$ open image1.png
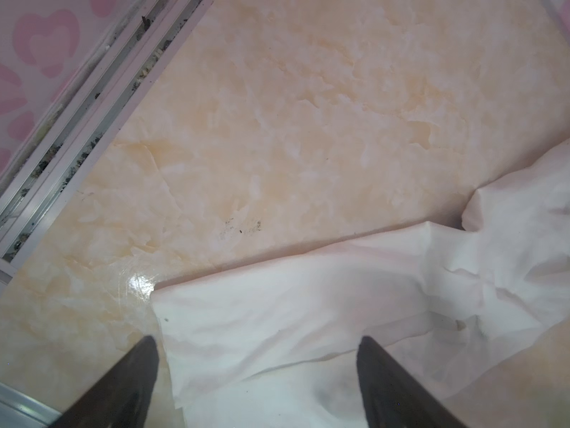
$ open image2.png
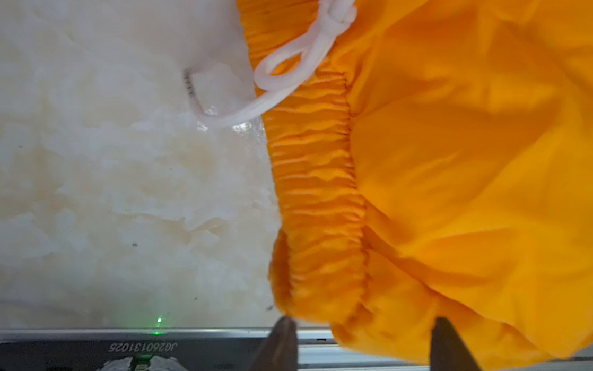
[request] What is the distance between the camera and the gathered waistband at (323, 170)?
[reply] 15.8 cm
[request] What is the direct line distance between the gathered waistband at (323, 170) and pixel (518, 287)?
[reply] 12.0 cm
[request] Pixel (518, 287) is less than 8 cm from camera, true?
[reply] no
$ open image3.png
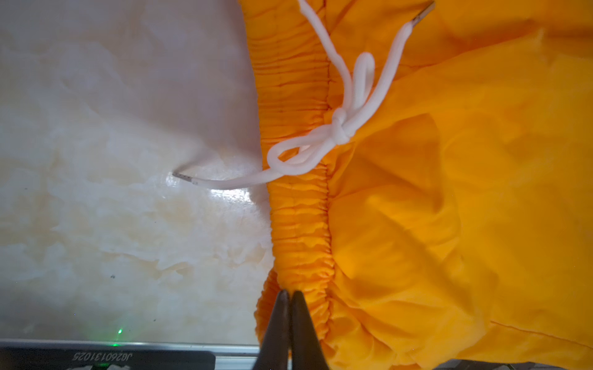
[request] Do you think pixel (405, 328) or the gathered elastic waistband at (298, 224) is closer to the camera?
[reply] the gathered elastic waistband at (298, 224)
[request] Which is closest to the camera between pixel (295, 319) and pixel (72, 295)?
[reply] pixel (295, 319)
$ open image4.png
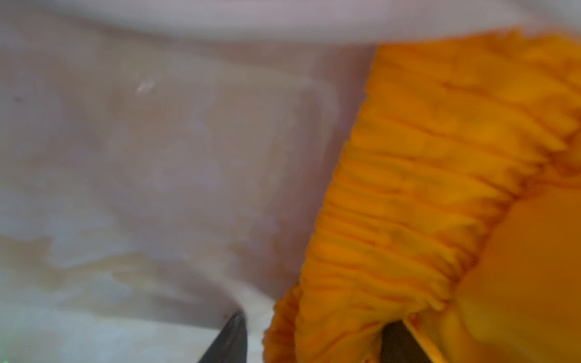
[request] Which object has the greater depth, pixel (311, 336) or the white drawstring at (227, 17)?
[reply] pixel (311, 336)
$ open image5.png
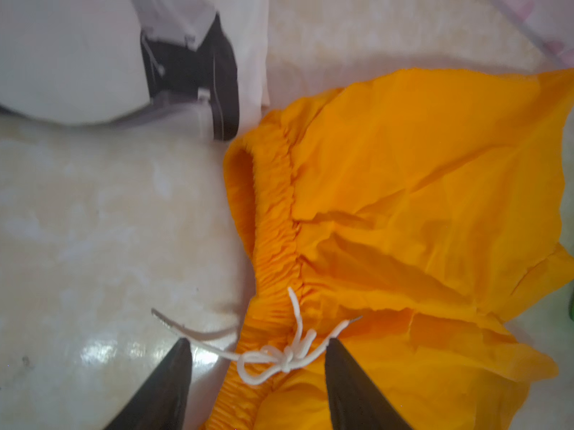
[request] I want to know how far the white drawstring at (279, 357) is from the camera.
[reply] 18.5 cm
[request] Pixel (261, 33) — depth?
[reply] 18.2 cm
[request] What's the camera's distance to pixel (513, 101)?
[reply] 29.8 cm
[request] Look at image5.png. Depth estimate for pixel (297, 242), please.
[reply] 20.0 cm
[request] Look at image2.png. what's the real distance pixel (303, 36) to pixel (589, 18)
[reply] 13.8 cm
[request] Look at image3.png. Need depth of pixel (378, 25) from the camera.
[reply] 11.3 cm
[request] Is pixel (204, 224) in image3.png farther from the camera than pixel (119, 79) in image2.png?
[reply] no
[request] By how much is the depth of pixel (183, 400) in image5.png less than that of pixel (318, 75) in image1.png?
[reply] 18.8 cm
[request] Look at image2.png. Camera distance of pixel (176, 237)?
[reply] 25.3 cm
